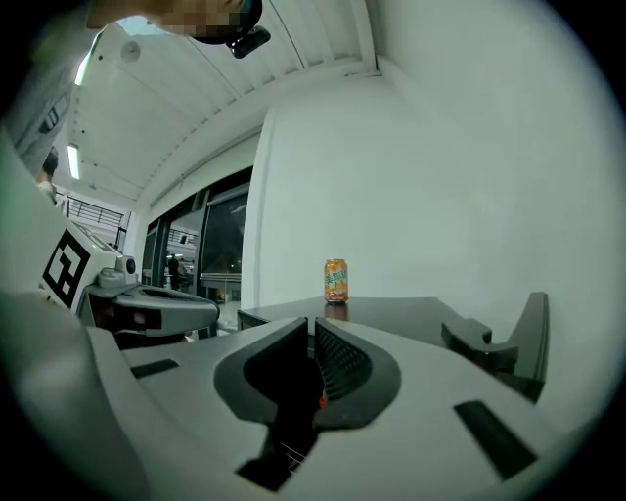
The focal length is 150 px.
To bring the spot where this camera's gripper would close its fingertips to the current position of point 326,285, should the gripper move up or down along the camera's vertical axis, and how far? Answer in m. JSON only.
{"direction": "down", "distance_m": 0.047}

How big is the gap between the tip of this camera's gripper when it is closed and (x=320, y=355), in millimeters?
31

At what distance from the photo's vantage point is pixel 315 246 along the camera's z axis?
64.4 cm

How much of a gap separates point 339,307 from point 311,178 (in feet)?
2.078

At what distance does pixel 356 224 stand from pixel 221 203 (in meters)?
1.368

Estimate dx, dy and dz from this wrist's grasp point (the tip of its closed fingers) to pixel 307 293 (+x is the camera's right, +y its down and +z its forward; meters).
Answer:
(-0.027, 0.143, 0.511)

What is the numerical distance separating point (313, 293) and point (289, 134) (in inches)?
39.09

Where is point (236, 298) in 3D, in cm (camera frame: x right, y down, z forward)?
(-66.6, 43.4, 111.9)

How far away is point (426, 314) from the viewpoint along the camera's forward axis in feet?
0.683

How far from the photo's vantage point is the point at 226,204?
4.192 feet

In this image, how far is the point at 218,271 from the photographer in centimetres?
116.4

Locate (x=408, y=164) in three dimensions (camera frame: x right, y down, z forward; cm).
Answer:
(42.6, -37.9, 56.4)

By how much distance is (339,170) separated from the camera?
67.1 cm

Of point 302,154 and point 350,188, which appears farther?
point 302,154

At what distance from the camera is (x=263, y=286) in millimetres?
697

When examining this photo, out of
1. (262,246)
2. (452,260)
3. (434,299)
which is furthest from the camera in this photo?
(262,246)

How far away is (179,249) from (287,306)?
2452mm

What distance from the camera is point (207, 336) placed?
1.182 m

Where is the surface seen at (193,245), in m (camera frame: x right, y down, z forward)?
(-1.578, -0.029, 1.591)

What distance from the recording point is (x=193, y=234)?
5.334ft

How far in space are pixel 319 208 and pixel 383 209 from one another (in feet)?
0.931

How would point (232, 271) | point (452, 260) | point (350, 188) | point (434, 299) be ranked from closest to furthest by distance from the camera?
point (434, 299)
point (452, 260)
point (350, 188)
point (232, 271)

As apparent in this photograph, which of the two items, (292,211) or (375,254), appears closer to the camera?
(375,254)

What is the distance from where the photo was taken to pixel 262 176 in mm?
808

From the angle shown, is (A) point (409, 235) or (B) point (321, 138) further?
(B) point (321, 138)

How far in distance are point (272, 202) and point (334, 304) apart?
25.15 inches

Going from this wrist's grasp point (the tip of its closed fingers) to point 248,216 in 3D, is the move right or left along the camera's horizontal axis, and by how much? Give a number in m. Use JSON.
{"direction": "left", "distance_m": 0.365}
